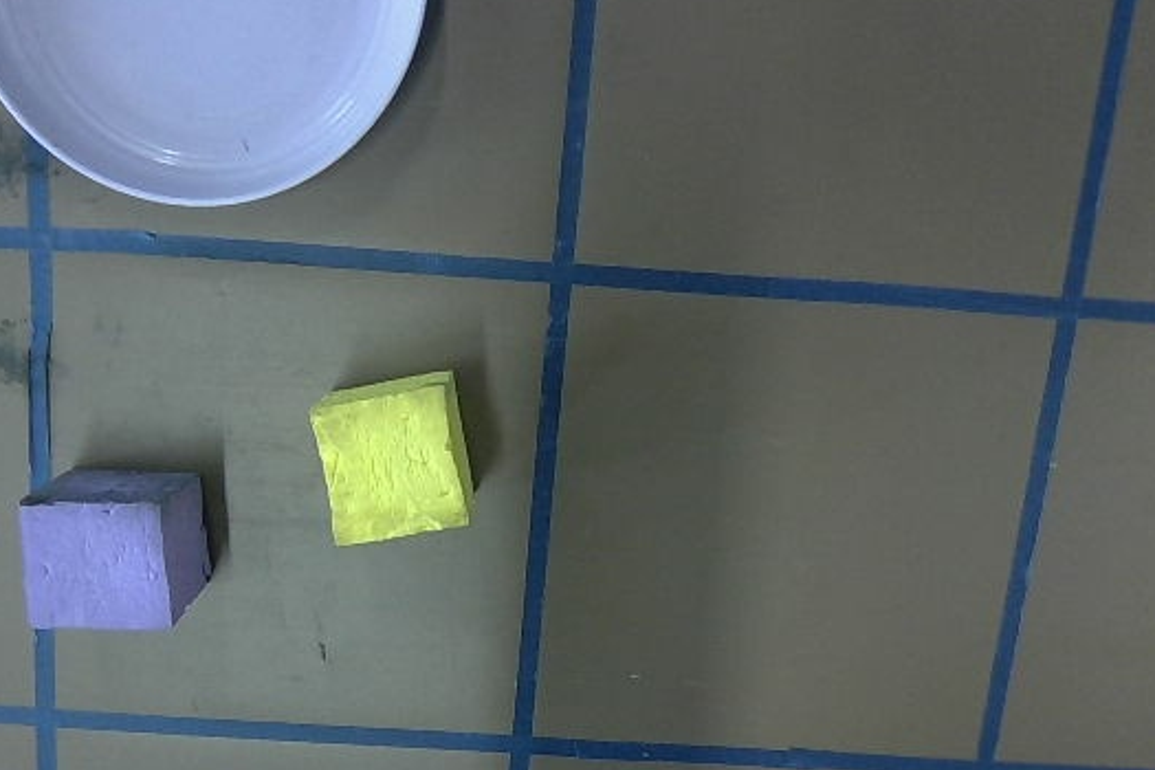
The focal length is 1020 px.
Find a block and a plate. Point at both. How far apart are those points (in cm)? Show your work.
Block: at (115, 557), depth ≈ 43.3 cm
Plate: at (199, 58), depth ≈ 44.8 cm
Difference in the image plane ≈ 22.0 cm
Depth difference = 44.8 - 43.3 = 1.5 cm
Distance = sqrt(difference in the image plane^2 + depth difference^2) = sqrt(22.0^2 + 1.5^2) = 22.1 cm
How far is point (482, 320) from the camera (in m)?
0.47
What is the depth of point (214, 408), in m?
0.48
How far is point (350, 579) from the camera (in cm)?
49.8
